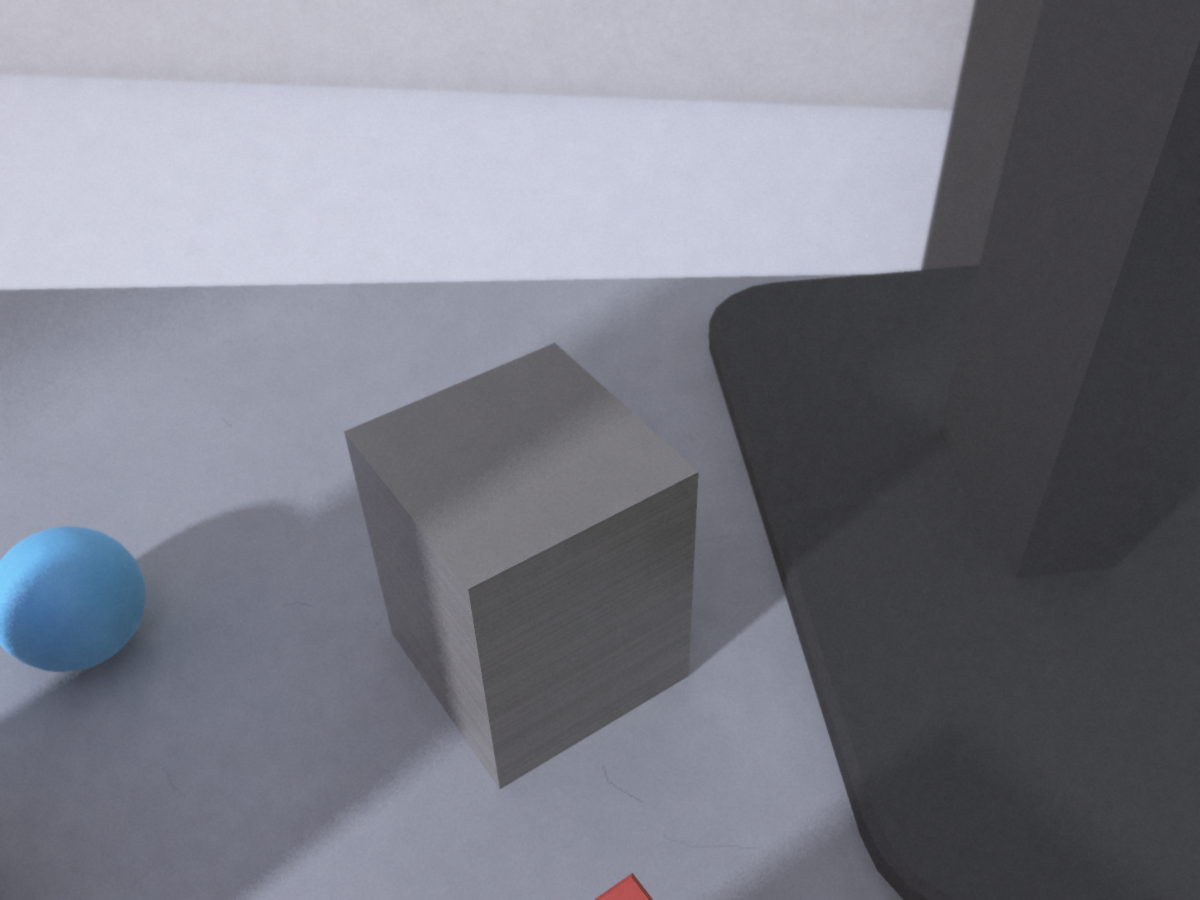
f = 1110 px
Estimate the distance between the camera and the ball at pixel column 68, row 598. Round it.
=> The ball at pixel column 68, row 598 sits about 25 centimeters away.
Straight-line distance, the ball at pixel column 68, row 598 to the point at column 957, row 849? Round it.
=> approx 20 centimeters
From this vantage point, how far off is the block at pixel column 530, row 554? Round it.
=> About 20 centimeters from the camera.
